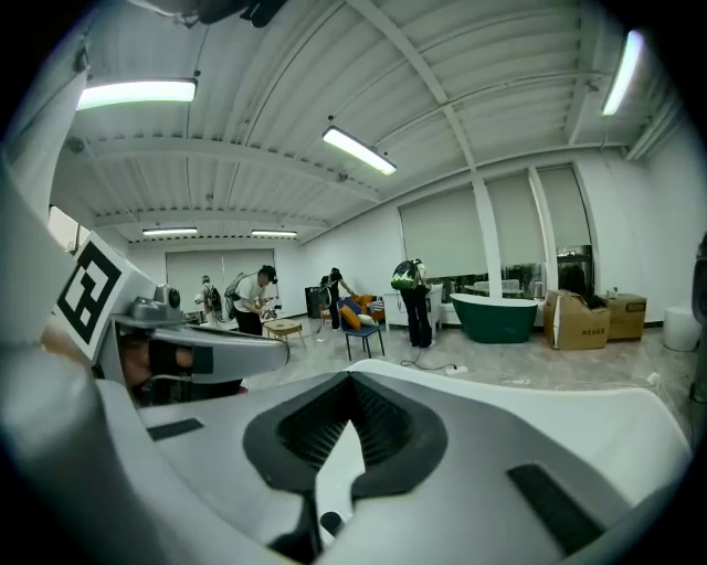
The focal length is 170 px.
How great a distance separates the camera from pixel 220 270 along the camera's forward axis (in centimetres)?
375.4

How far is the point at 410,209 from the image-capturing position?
121.18 inches

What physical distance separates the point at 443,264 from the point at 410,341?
153.4 centimetres

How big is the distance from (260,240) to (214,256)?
52.33 inches

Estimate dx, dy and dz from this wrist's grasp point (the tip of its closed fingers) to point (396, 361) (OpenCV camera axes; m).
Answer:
(0.514, 0.838, 1.816)

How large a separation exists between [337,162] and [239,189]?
1631 millimetres

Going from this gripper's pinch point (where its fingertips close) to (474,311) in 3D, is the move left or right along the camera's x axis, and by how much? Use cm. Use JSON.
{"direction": "right", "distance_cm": 154.3}

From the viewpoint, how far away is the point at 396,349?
2247 mm

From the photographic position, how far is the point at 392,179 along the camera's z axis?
8.712ft

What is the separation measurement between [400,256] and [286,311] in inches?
140.20

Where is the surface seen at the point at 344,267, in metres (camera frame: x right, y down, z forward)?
(-0.286, -0.575, 4.416)

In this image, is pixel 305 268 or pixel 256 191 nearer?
pixel 256 191

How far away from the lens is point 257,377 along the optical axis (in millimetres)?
1742

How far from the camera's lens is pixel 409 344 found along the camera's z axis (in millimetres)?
2318

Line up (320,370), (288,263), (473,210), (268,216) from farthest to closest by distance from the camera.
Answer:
1. (288,263)
2. (268,216)
3. (473,210)
4. (320,370)

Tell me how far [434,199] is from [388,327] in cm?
259.0

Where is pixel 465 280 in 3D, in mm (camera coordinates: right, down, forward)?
(1958, -146, 2623)

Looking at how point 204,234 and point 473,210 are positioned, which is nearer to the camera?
point 473,210

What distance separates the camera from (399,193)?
2.840 m

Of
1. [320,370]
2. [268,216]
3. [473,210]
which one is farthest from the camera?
[268,216]

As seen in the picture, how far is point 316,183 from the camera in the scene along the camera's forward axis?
2536 millimetres

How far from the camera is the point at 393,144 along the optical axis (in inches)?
69.45

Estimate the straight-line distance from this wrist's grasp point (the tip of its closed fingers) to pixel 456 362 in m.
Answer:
2.063

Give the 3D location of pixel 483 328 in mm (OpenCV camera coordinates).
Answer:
(1672, 511, 1822)

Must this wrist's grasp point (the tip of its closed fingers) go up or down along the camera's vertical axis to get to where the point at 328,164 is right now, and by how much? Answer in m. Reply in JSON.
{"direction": "up", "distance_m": 1.873}

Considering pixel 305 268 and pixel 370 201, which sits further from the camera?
pixel 305 268

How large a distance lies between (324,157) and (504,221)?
285.1 centimetres
